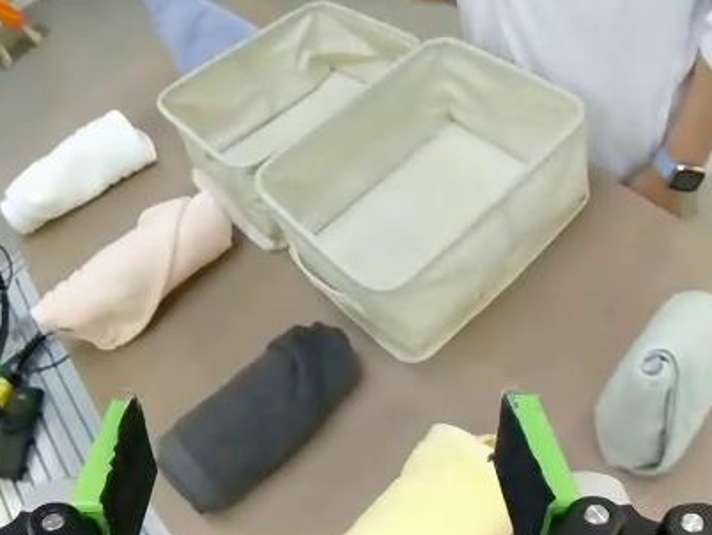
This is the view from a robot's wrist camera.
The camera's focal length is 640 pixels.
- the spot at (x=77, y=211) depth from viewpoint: 88.9cm
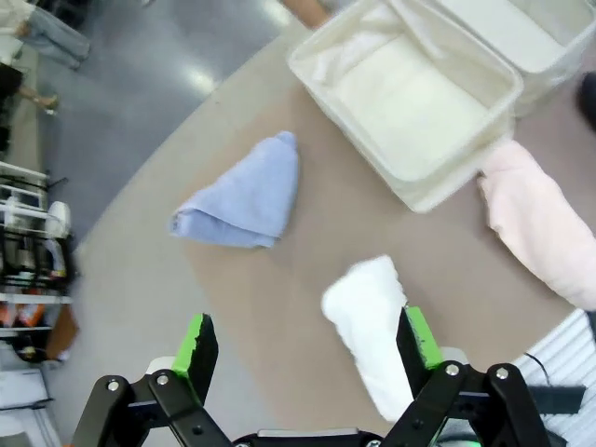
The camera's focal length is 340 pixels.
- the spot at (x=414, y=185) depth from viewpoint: 39.2cm
